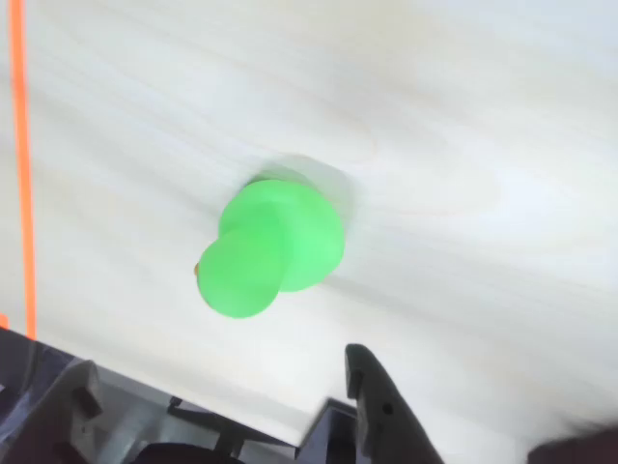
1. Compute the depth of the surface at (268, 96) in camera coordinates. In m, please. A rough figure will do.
0.18 meters
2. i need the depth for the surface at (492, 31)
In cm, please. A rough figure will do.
15 centimeters
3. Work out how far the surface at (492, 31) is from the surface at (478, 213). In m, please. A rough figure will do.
0.08 meters
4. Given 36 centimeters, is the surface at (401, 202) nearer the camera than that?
Yes
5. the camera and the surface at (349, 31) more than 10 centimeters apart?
Yes
